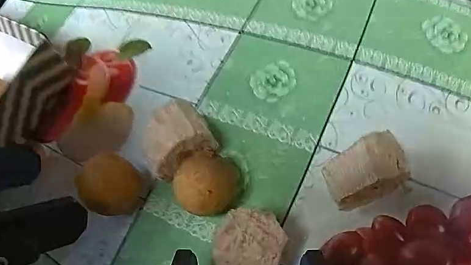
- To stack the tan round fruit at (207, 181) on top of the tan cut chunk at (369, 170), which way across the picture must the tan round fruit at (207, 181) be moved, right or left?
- Right
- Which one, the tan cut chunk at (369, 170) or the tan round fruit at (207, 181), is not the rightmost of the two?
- The tan round fruit
